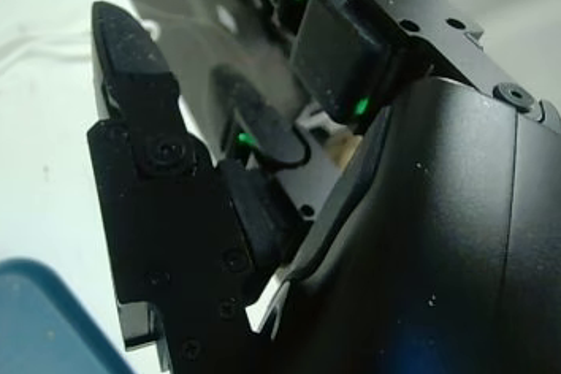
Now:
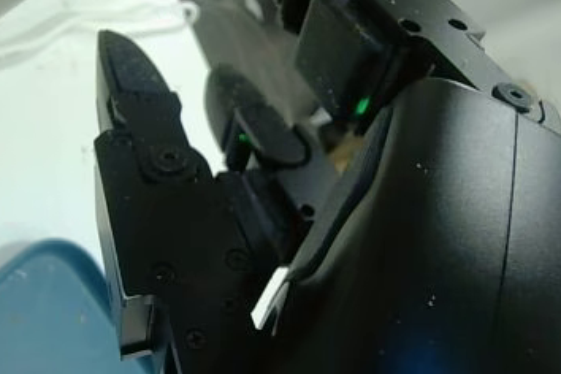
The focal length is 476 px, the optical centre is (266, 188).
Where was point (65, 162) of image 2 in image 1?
[28, 183]
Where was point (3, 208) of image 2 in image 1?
out of view
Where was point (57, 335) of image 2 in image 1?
[25, 352]
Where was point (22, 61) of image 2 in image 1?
out of view
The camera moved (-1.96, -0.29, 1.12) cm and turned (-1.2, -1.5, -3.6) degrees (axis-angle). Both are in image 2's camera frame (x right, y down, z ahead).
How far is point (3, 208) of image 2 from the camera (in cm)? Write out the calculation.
Match in image 1: out of view, so can't triangulate
Depth: about 26.1 cm
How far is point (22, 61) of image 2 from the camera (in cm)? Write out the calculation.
Match in image 1: out of view, so can't triangulate
Depth: about 30.1 cm
